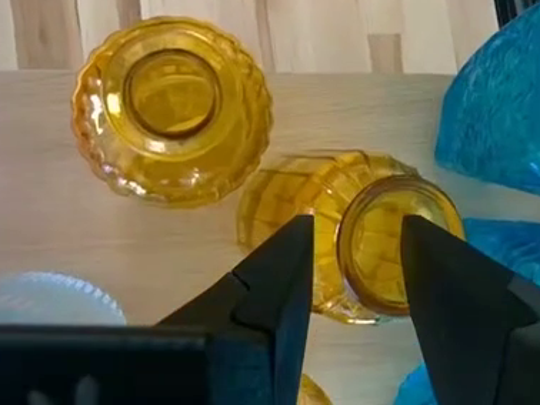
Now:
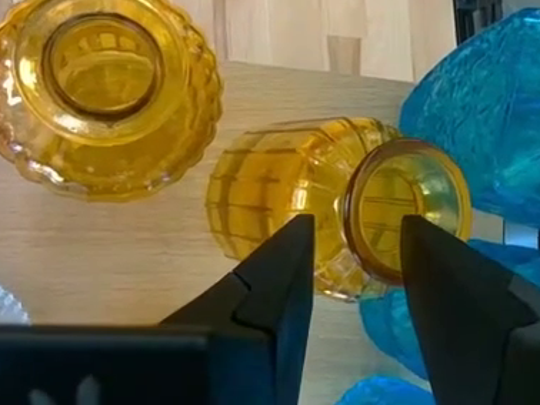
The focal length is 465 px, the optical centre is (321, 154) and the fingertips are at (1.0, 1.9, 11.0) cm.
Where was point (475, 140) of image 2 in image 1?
[510, 126]
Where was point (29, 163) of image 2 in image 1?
[118, 180]
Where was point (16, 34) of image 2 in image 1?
[100, 75]
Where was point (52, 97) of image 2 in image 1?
[133, 124]
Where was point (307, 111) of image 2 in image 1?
[351, 113]
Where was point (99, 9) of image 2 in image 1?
[164, 46]
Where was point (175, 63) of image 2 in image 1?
[229, 85]
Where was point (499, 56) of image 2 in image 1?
[528, 44]
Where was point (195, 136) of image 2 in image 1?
[251, 145]
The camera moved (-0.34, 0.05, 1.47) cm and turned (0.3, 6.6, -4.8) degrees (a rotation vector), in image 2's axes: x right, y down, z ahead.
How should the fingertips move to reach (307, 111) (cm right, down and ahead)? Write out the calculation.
In image 1: (351, 113)
Lens distortion: small
Without the rotation = (351, 113) rotated by (-0.3, -6.6, 4.8) degrees = (301, 116)
Parallax in x = 301 − 307 = -6 px, too small to triangulate
Estimated depth ≈ 22.3 cm
Right of the camera = (x − centre x) × depth / focal length = (307 − 321) × 22.3 / 465 = -0.7 cm
Down from the camera = (y − centre y) × depth / focal length = (111 − 154) × 22.3 / 465 = -2.1 cm
Offset = (right, down, depth) − fingertips = (-0.7, -2.1, 22.3) − (1.0, 1.9, 11.0) = (-1.7, -4.0, 11.3) cm
Between the fingers? no
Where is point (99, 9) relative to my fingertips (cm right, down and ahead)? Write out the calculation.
In image 1: (164, 46)
Lens distortion: small
Without the rotation = (164, 46) rotated by (-0.3, -6.6, 4.8) degrees = (112, 28)
Parallax in y = 28 − 9 = 19 px
Pixels from centre = 28 − 154 = -126 px
Depth = (focal length × move down − pixels from centre × move ahead) / parallax = (465 × 0.05 − (-126) × 1.47) / 19 = (23.25 − (-185.22)) / 19 = 208.47 / 19 = 11.0 cm
Right of the camera = (x − centre x) × depth / focal length = (99 − 321) × 11.0 / 465 = -5.3 cm
Down from the camera = (y − centre y) × depth / focal length = (9 − 154) × 11.0 / 465 = -3.4 cm
Offset = (right, down, depth) − fingertips = (-5.3, -3.4, 11.0) − (1.0, 1.9, 11.0) = (-6.3, -5.3, 0.0) cm
Between the fingers? no
